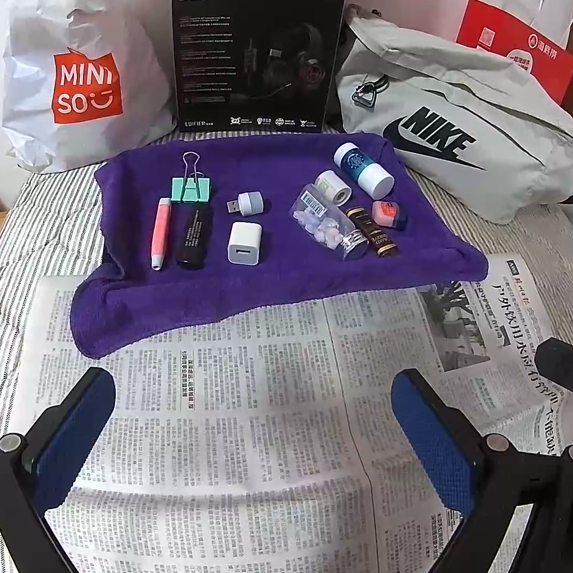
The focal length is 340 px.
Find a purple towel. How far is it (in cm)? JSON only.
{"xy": [126, 302], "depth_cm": 24.4}
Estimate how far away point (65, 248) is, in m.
0.319
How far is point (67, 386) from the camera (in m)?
0.230
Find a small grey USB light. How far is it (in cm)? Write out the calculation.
Location: (248, 203)
Edges: (227, 206), (263, 202)
Size in pixels = √((263 − 227)² + (206 − 202)²) = 36 px
Actual size ≈ 3.7 cm
Depth = focal length × actual size ÷ size in pixels = 340 × 3.7 ÷ 36 = 34.9 cm
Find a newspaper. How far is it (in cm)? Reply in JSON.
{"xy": [251, 469], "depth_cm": 20.2}
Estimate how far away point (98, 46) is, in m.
0.249
